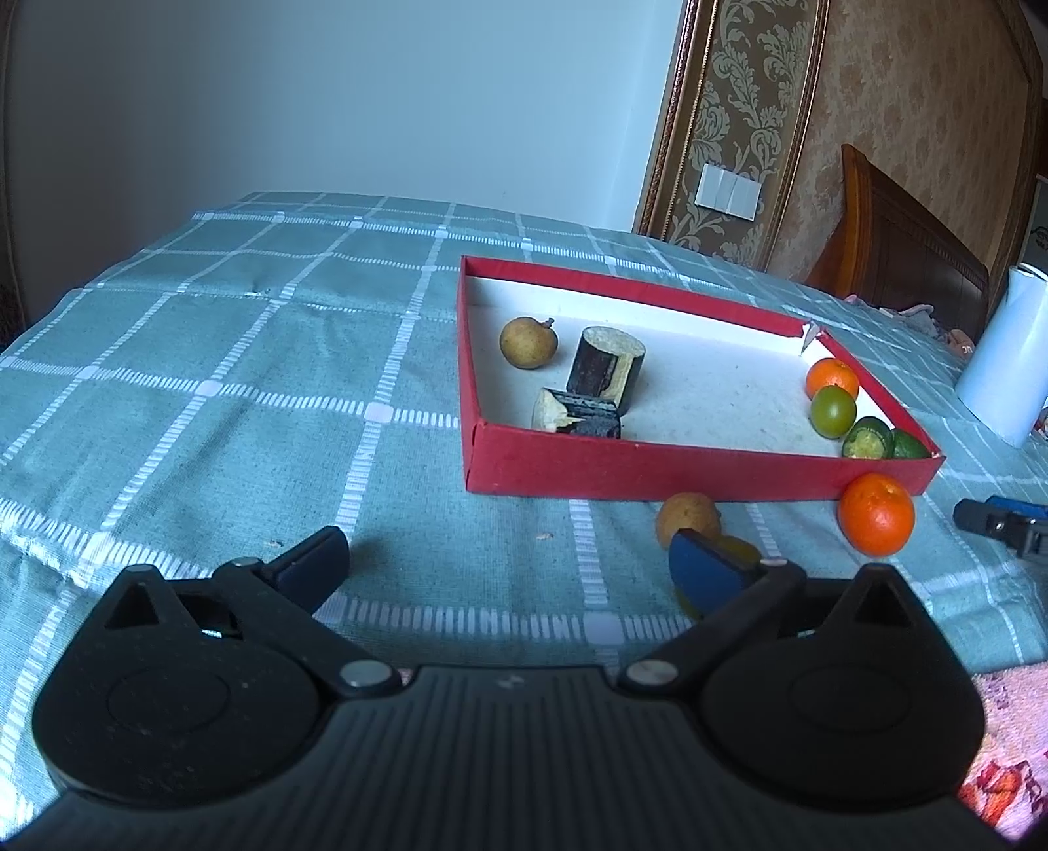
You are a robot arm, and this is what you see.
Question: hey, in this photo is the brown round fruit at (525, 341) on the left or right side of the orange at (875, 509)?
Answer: left

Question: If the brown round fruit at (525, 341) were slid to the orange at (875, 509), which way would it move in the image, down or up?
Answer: down

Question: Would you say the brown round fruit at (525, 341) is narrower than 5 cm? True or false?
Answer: True.

